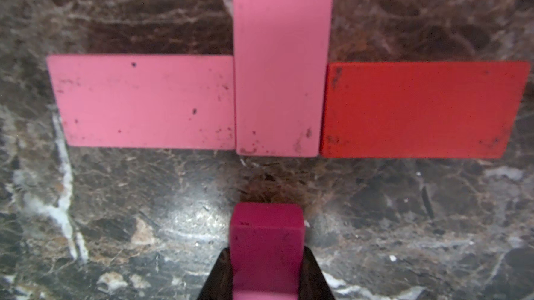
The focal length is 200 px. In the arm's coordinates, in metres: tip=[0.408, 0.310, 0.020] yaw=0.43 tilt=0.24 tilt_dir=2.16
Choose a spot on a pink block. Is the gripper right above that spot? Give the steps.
Pink block: at (143, 100)
Spot straight below the gripper: (264, 256)
Gap right in the picture ≈ -0.040 m
Gap up in the picture ≈ 0.068 m
Picture right, in the arm's axes = (cos(yaw), sin(yaw)) = (cos(0.43), sin(0.43)) = (0.909, 0.417)
Picture up, in the arm's axes = (-sin(yaw), cos(yaw)) = (-0.417, 0.909)
Move = gap right × picture right + gap up × picture up = -0.040 × (0.909, 0.417) + 0.068 × (-0.417, 0.909) = (-0.065, 0.045) m
Target = tip + move = (0.408, 0.310) + (-0.065, 0.045) = (0.343, 0.355) m
Length of the move = √((-0.065)² + 0.045²) = 0.079 m
Lined up (within 0.02 m)? 0.079 ≥ 0.02, so no
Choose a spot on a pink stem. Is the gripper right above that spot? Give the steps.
Pink stem: at (281, 60)
Spot straight below the gripper: (264, 256)
Gap right in the picture ≈ 0.006 m
Gap up in the picture ≈ 0.080 m
Picture right, in the arm's axes = (cos(yaw), sin(yaw)) = (cos(0.43), sin(0.43)) = (0.909, 0.417)
Picture up, in the arm's axes = (-sin(yaw), cos(yaw)) = (-0.417, 0.909)
Move = gap right × picture right + gap up × picture up = 0.006 × (0.909, 0.417) + 0.080 × (-0.417, 0.909) = (-0.028, 0.075) m
Target = tip + move = (0.408, 0.310) + (-0.028, 0.075) = (0.380, 0.385) m
Length of the move = √((-0.028)² + 0.075²) = 0.080 m
Lined up (within 0.02 m)? 0.080 ≥ 0.02, so no
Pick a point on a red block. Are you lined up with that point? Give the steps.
Red block: at (423, 109)
Spot straight below the gripper: (264, 256)
Gap right in the picture ≈ 0.051 m
Gap up in the picture ≈ 0.066 m
Picture right, in the arm's axes = (cos(yaw), sin(yaw)) = (cos(0.43), sin(0.43)) = (0.909, 0.417)
Picture up, in the arm's axes = (-sin(yaw), cos(yaw)) = (-0.417, 0.909)
Move = gap right × picture right + gap up × picture up = 0.051 × (0.909, 0.417) + 0.066 × (-0.417, 0.909) = (0.019, 0.081) m
Target = tip + move = (0.408, 0.310) + (0.019, 0.081) = (0.427, 0.391) m
Length of the move = √(0.019² + 0.081²) = 0.083 m
Lined up (within 0.02 m)? 0.083 ≥ 0.02, so no
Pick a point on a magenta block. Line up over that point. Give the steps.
Magenta block: at (265, 230)
Spot straight below the gripper: (264, 256)
Gap right in the picture ≈ 0.001 m
Gap up in the picture ≈ 0.022 m
Picture right, in the arm's axes = (cos(yaw), sin(yaw)) = (cos(0.43), sin(0.43)) = (0.909, 0.417)
Picture up, in the arm's axes = (-sin(yaw), cos(yaw)) = (-0.417, 0.909)
Move = gap right × picture right + gap up × picture up = 0.001 × (0.909, 0.417) + 0.022 × (-0.417, 0.909) = (-0.008, 0.020) m
Target = tip + move = (0.408, 0.310) + (-0.008, 0.020) = (0.400, 0.330) m
Length of the move = √((-0.008)² + 0.020²) = 0.022 m
Lined up before moving (within 0.02 m)? 0.022 ≥ 0.02, so no
